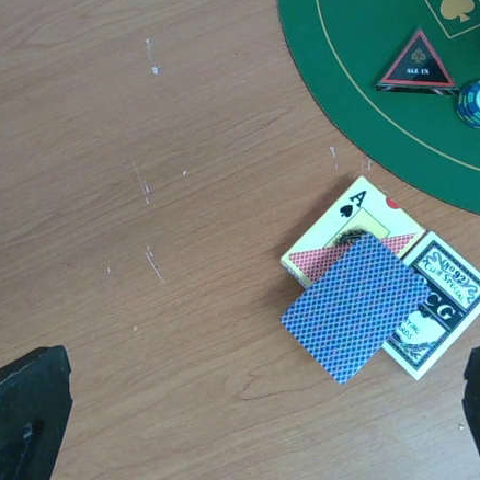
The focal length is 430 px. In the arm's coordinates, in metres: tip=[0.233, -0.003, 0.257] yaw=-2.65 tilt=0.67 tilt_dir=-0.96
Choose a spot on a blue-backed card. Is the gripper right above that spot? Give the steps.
Blue-backed card: pixel (345, 316)
Where the gripper would land: (296, 337)
Error right in the picture ≈ 0.034 m
Error up in the picture ≈ 0.015 m
Picture right, in the arm's axes = (cos(yaw), sin(yaw)) = (cos(-2.65), sin(-2.65)) = (-0.882, -0.472)
Picture up, in the arm's axes = (-sin(yaw), cos(yaw)) = (0.472, -0.882)
Move = error right * picture right + error up * picture up = 0.034 * (-0.882, -0.472) + 0.015 * (0.472, -0.882) = (-0.023, -0.029) m
Goal = tip + move = (0.233, -0.003) + (-0.023, -0.029) = (0.210, -0.032) m
Length of the move = sqrt((-0.023)^2 + (-0.029)^2) = 0.037 m
Lined up (within 0.02 m)? 0.037 >= 0.02, so no
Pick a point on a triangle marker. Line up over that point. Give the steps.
Triangle marker: pixel (418, 71)
Where the gripper would land: (296, 337)
Error right in the picture ≈ 0.106 m
Error up in the picture ≈ 0.214 m
Picture right, in the arm's axes = (cos(yaw), sin(yaw)) = (cos(-2.65), sin(-2.65)) = (-0.882, -0.472)
Picture up, in the arm's axes = (-sin(yaw), cos(yaw)) = (0.472, -0.882)
Move = error right * picture right + error up * picture up = 0.106 * (-0.882, -0.472) + 0.214 * (0.472, -0.882) = (0.008, -0.239) m
Goal = tip + move = (0.233, -0.003) + (0.008, -0.239) = (0.241, -0.242) m
Length of the move = sqrt(0.008^2 + (-0.239)^2) = 0.239 m
Lined up to begin with (within 0.02 m)? 0.239 >= 0.02, so no
